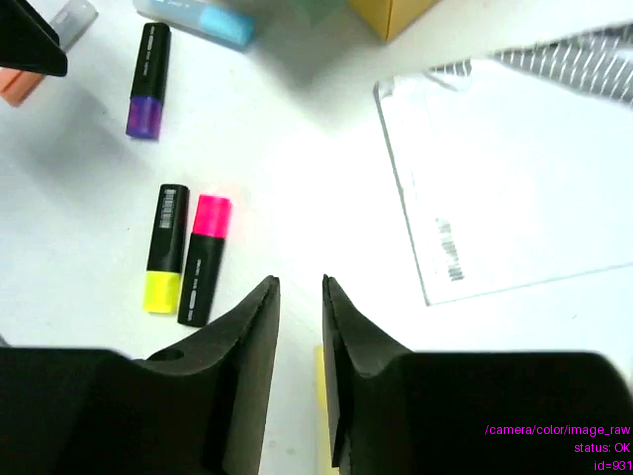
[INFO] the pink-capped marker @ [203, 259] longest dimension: 10.4 centimetres
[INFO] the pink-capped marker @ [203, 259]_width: 2.8 centimetres
